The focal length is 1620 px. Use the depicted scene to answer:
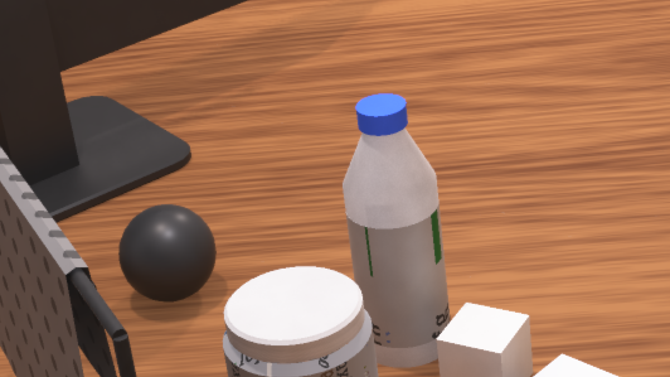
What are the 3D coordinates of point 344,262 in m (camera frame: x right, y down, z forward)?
(0.007, 0.052, 1.138)

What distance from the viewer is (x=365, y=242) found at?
0.983m

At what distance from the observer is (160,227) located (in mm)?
1084

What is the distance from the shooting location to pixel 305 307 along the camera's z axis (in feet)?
2.856

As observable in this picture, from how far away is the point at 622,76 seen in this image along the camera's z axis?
4.418ft

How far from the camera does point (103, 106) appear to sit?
1387 millimetres

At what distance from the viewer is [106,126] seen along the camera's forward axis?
1.352 metres

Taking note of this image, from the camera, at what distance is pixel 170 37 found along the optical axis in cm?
153.0

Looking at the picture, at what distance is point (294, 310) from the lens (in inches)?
34.19

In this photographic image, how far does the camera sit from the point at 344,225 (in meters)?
1.184
